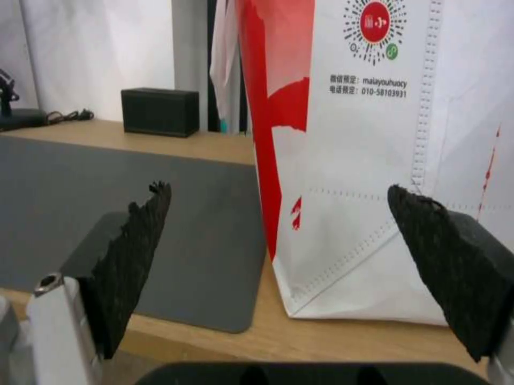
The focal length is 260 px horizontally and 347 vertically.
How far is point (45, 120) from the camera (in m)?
0.830
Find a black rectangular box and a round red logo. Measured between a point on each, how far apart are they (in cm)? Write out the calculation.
Black rectangular box: pixel (158, 111), depth: about 77.1 cm
Round red logo: pixel (375, 19), depth: about 19.0 cm
Offset in the image plane: about 39.2 cm
Depth offset = 77.1 - 19.0 = 58.1 cm
Straight-line distance = sqrt(offset in the image plane^2 + depth offset^2) = sqrt(39.2^2 + 58.1^2) = 70.1 cm
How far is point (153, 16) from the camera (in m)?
0.828
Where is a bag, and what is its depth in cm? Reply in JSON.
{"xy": [375, 94], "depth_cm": 19.7}
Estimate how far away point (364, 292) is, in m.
0.236
